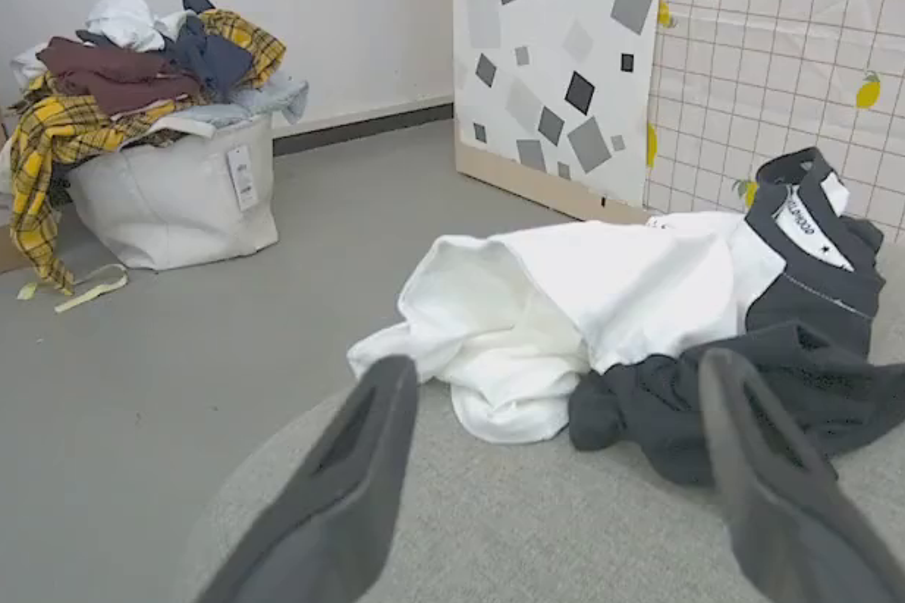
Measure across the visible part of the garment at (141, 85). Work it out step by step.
Actual size ≈ 21.8 cm
Edges: (47, 70), (194, 94)
Apparent size = √((194 − 47)² + (94 − 70)²) = 149 px
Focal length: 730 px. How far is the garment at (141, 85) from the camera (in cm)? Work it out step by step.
Distance = focal length × actual size ÷ apparent size = 730 × 21.8 ÷ 149 = 106.8 cm
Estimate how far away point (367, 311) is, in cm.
116.7
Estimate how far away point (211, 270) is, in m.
1.29
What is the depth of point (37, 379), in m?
0.99
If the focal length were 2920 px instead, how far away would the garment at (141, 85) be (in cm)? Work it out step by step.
Distance = focal length × actual size ÷ apparent size = 2920 × 21.8 ÷ 149 = 427.2 cm
